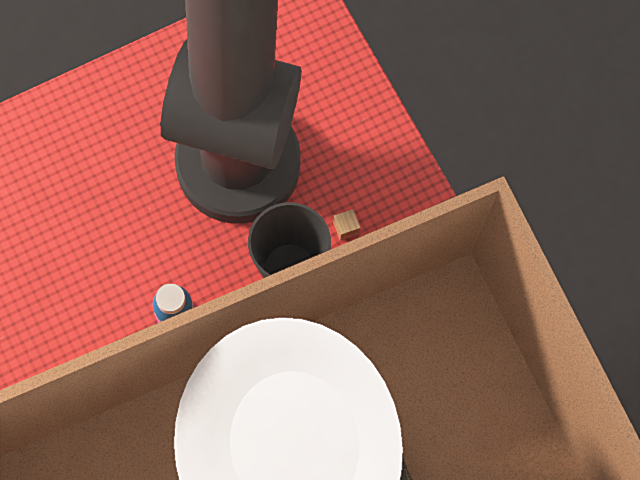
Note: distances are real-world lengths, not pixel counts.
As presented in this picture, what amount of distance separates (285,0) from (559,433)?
60.4cm

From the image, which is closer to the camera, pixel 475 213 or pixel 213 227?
pixel 475 213

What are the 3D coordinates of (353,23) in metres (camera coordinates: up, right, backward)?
(0.259, 0.040, -1.652)

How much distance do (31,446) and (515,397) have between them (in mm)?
531

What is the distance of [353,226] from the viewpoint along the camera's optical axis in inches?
61.13

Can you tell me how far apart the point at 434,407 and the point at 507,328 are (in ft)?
0.402

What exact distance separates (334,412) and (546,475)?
0.319 metres

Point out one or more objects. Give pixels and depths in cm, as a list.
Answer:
- cube [346, 224]: 155.3 cm

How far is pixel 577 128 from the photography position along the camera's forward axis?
2569mm

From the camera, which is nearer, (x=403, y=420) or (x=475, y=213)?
(x=475, y=213)

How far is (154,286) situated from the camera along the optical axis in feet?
5.092

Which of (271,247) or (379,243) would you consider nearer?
(379,243)

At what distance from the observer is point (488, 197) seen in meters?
1.369

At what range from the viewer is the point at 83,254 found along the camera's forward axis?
5.123ft

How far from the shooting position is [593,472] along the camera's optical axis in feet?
4.750

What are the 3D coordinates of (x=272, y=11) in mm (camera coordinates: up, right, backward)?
(204, -42, -1234)

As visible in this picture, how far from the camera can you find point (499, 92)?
2587mm

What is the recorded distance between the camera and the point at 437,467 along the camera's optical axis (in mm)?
1495
